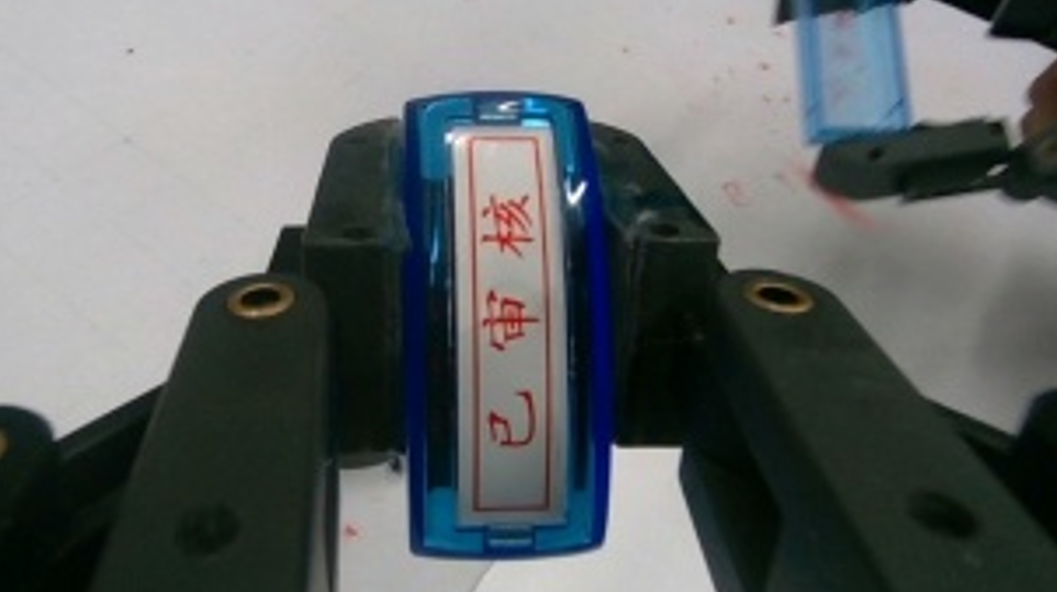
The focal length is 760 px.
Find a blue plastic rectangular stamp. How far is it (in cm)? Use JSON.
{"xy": [505, 264], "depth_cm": 8.9}
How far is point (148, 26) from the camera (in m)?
0.331
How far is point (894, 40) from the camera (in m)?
0.193
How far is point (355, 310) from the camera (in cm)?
8.4
